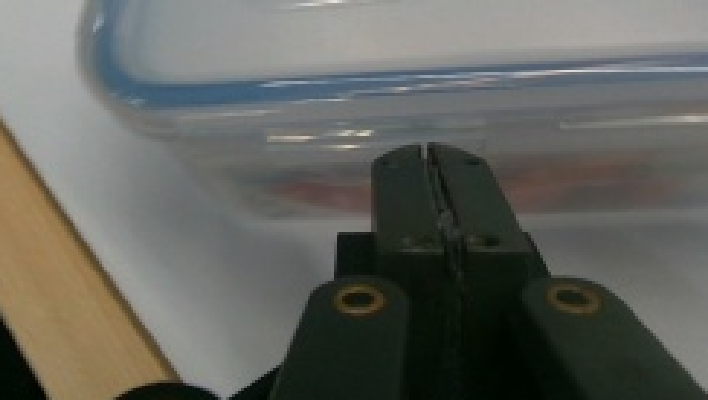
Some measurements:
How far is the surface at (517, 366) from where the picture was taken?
75 mm

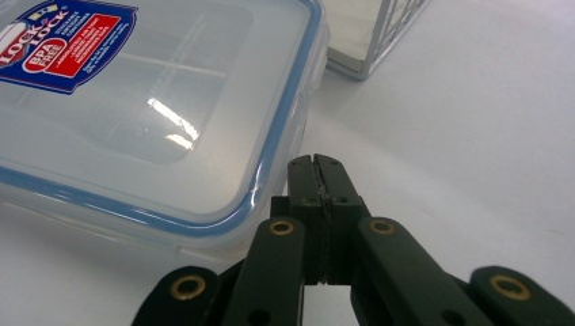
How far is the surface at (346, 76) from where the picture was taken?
201 mm

